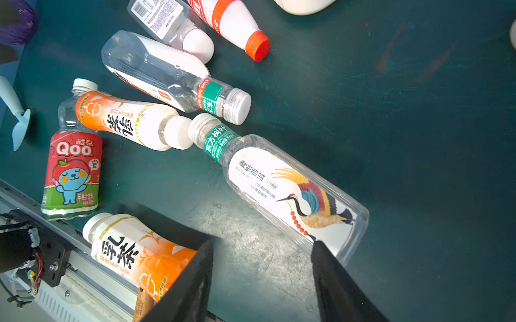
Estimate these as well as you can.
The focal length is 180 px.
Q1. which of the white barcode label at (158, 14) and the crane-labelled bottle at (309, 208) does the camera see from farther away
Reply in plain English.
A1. Between the white barcode label at (158, 14) and the crane-labelled bottle at (309, 208), the one lying at greater depth is the white barcode label.

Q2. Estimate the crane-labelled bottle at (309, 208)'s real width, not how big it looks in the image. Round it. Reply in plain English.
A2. The estimated width of the crane-labelled bottle at (309, 208) is 2 inches.

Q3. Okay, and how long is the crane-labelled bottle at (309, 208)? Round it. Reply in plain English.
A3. The longest measurement of the crane-labelled bottle at (309, 208) is around 8 inches.

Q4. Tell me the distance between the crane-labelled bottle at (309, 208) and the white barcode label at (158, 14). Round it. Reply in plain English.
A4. The crane-labelled bottle at (309, 208) and the white barcode label at (158, 14) are 12 inches apart.

